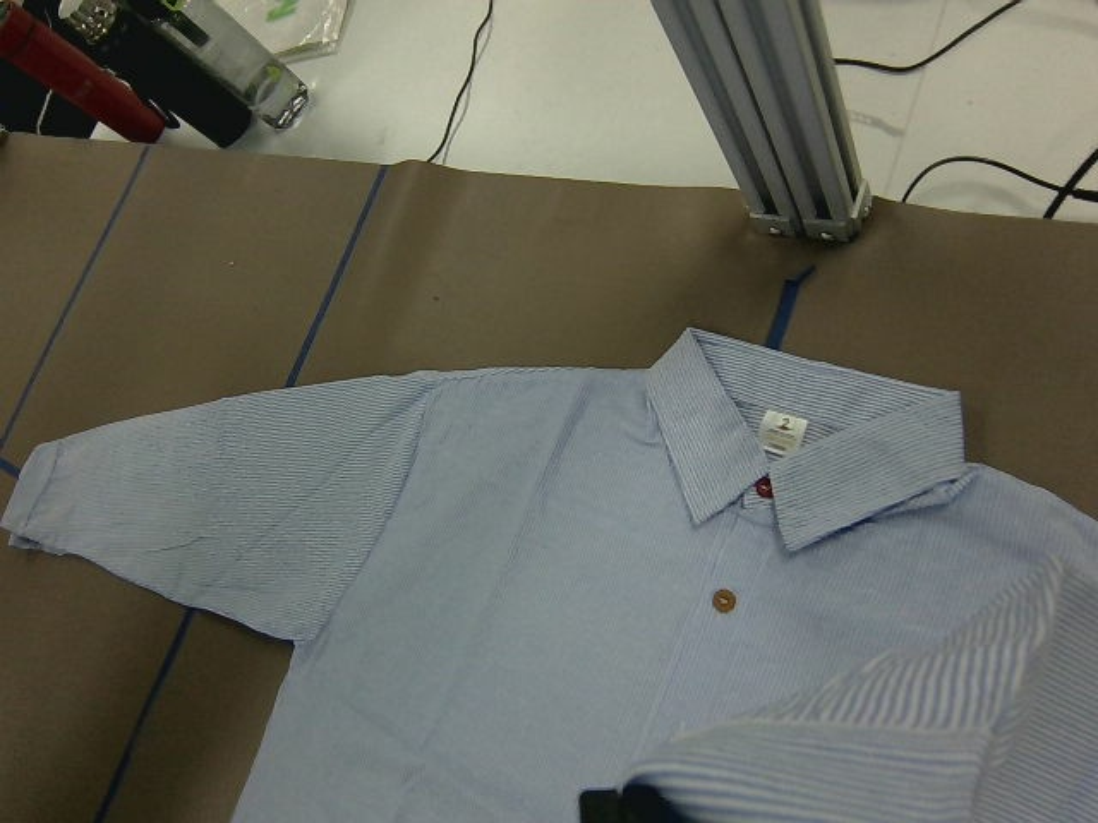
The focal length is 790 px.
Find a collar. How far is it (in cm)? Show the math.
Pixel: (894, 444)
Edge pixels: (657, 419), (934, 486)
Size in the image = √((934 - 657)² + (486 - 419)²) = 285 px
Physical size ≈ 16.3 cm
Depth = focal length · physical size / size in the image = 790 · 16.3 / 285 = 45.2 cm
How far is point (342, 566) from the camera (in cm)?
59.3
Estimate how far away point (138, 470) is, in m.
0.747
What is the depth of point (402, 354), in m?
0.639
